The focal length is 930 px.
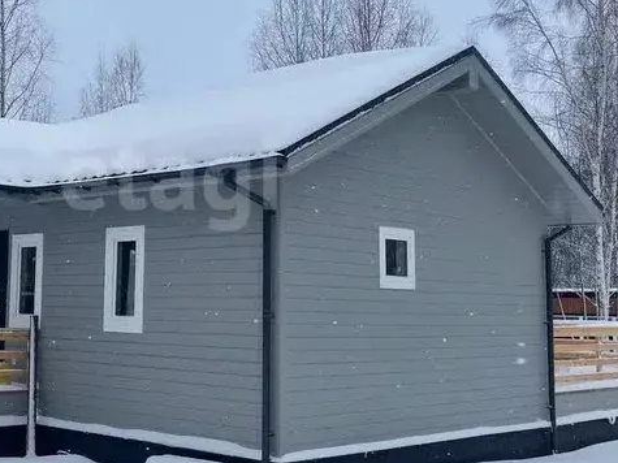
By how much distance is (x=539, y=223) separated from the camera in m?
13.3

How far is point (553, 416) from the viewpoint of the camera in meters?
13.1

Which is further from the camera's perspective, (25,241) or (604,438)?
(604,438)

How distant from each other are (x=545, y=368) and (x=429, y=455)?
3003 millimetres

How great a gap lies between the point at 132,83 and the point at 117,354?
85.0 feet

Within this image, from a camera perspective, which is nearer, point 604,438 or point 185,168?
point 185,168

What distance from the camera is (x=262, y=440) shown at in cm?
881

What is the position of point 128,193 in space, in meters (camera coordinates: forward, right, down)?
(10.08, -1.98, -0.42)

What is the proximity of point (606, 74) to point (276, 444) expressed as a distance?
14.4m

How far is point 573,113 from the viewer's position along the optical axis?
71.9 ft

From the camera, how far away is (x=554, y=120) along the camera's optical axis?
2261 centimetres

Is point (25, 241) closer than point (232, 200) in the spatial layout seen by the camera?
No

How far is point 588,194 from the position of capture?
500 inches

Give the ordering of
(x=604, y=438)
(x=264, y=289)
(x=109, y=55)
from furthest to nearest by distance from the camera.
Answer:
(x=109, y=55) → (x=604, y=438) → (x=264, y=289)

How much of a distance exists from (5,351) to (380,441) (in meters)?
4.46

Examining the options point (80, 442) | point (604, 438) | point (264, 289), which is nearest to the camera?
point (264, 289)

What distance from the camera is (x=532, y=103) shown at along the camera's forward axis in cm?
2328

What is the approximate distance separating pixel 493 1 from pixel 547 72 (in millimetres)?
2001

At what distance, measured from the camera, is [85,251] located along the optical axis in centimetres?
1072

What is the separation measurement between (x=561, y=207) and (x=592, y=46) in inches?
356

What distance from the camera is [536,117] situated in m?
23.3

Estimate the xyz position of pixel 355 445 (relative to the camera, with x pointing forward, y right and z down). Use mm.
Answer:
(9773, 452, 2170)

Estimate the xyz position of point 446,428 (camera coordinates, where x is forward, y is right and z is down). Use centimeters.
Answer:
(1124, 155, 226)
